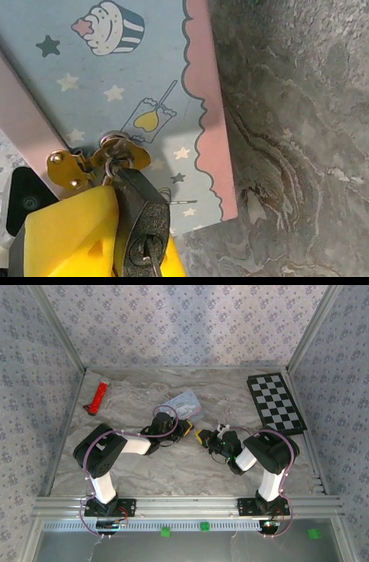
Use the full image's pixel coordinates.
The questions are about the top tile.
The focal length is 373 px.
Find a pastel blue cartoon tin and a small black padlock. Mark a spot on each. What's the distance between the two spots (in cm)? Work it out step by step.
Pastel blue cartoon tin: pixel (103, 40), depth: about 10.9 cm
Small black padlock: pixel (142, 225), depth: about 11.2 cm
Difference in the image plane: about 5.6 cm
Depth difference = 11.2 - 10.9 = 0.3 cm
Total distance = sqrt(difference in the image plane^2 + depth difference^2) = sqrt(5.6^2 + 0.3^2) = 5.6 cm
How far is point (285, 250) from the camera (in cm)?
16.9
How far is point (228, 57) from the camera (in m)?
0.194
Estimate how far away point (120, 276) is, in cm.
11.9
